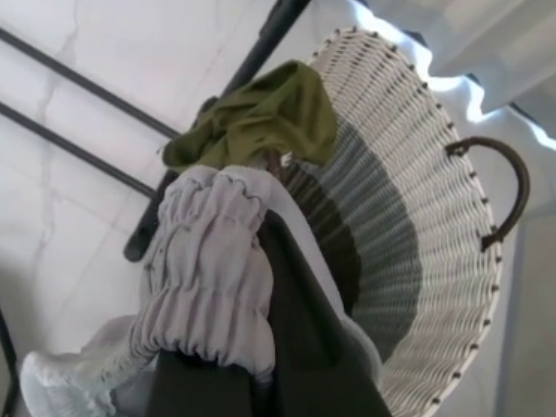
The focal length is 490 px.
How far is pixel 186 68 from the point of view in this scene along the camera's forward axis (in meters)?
1.099

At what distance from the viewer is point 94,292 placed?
851 millimetres

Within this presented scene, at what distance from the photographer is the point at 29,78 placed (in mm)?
921

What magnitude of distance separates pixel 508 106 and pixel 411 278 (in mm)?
969

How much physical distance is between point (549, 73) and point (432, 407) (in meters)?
1.062

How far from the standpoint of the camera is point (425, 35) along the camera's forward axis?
1418mm

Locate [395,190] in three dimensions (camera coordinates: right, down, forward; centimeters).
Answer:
(18.0, -2.7, 81.1)

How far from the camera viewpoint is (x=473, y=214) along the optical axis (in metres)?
0.682

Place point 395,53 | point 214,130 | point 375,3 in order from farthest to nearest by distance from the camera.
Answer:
point 375,3
point 395,53
point 214,130

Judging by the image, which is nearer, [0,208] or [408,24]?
[0,208]

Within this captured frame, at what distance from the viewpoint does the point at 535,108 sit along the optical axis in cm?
151.0

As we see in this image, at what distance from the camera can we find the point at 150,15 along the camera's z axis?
1.100 metres

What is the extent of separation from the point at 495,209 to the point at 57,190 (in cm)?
110.9

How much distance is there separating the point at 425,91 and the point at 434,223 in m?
0.186

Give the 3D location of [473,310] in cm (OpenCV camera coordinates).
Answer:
(23.6, 12.7, 64.0)

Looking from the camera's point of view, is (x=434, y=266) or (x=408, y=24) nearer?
(x=434, y=266)

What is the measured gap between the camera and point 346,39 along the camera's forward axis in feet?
2.330

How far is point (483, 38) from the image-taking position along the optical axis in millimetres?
1310

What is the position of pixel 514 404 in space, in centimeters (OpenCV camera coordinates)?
(51.3, 43.2, 114.0)

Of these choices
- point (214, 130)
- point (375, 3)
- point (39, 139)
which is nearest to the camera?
point (214, 130)

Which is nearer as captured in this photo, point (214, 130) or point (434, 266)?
point (214, 130)

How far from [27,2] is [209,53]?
41.1 centimetres

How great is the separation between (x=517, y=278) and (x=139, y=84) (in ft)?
3.395
